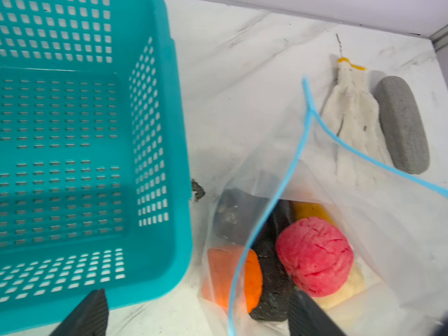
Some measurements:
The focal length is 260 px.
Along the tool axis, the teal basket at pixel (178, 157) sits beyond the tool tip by 13cm.
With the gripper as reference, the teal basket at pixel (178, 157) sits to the left.
